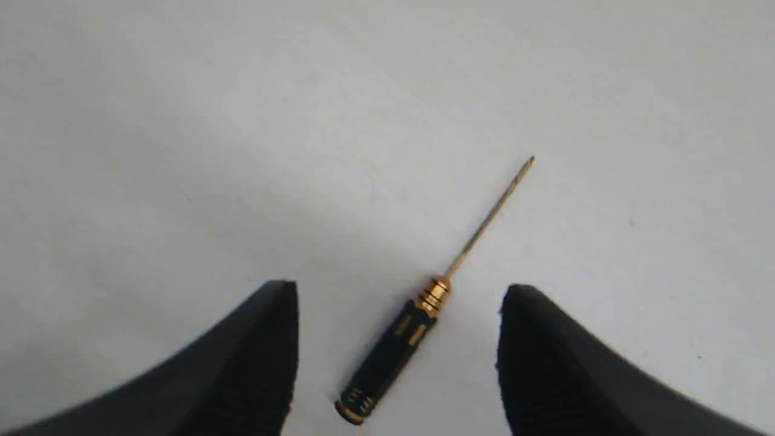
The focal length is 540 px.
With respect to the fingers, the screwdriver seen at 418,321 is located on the right.
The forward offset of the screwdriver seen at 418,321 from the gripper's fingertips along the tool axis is 0.136 m.
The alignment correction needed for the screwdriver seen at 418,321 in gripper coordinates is 0.013 m right and 0.091 m down.
